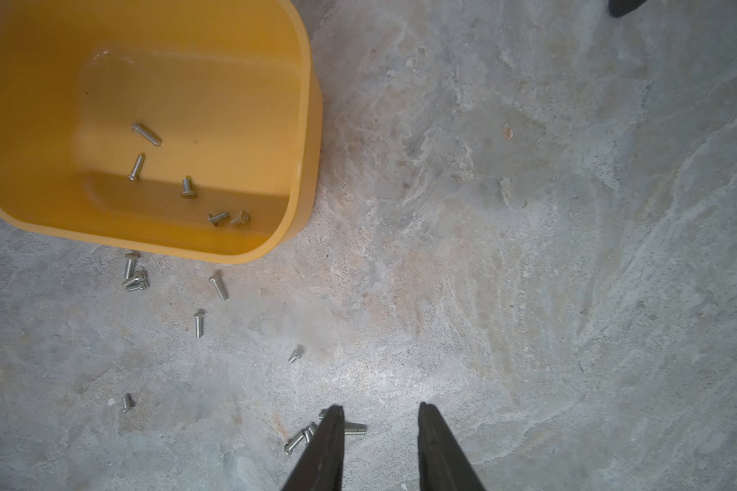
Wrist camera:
Q: so is the small silver screw located at (140, 159) left of the tool tip or what
A: Yes
Q: How far forward is the small silver screw located at (140, 159), measured from the fingertips along where the gripper points?
A: 0.197 m
